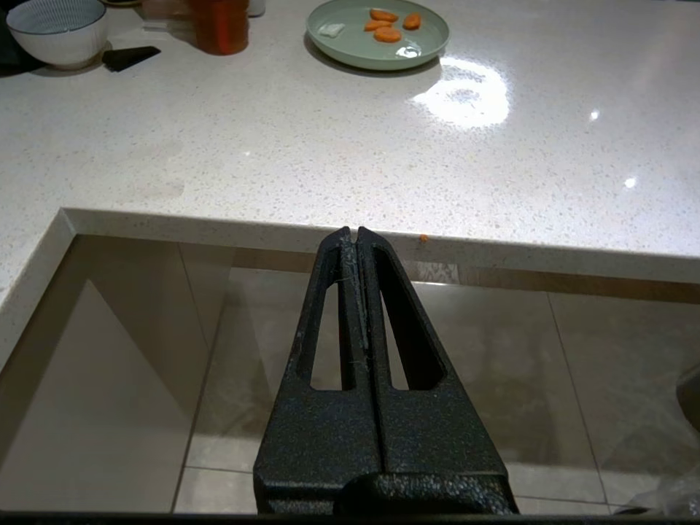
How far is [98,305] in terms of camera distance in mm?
555

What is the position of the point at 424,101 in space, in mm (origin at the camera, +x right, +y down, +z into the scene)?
(91, -200, 603)

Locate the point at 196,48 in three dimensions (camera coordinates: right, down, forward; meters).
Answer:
(-0.214, -0.297, 0.648)

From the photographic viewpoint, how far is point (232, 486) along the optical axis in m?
1.079

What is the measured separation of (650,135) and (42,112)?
2.351 ft

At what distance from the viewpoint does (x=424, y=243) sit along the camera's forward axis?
45.8 cm

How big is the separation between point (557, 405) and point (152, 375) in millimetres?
1039

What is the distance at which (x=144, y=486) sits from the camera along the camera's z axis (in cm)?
77.3

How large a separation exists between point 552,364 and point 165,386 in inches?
41.23

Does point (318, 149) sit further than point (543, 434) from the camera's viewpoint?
No

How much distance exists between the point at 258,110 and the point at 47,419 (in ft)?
1.340

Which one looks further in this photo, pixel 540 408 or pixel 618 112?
pixel 540 408

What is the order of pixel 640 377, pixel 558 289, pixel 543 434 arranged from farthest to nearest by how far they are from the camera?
pixel 558 289, pixel 640 377, pixel 543 434

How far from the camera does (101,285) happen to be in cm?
55.4

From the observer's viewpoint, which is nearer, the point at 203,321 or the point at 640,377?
the point at 203,321

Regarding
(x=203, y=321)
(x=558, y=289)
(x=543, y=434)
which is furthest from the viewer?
(x=558, y=289)

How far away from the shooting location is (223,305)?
139.9 cm

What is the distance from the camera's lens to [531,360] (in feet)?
4.519

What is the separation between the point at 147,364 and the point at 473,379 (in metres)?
0.891

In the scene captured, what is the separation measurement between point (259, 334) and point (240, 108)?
2.897 feet

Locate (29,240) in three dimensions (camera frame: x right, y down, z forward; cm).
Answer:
(-28.6, -2.0, 40.2)

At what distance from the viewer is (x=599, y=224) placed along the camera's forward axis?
0.486 m

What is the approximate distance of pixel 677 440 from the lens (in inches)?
49.70
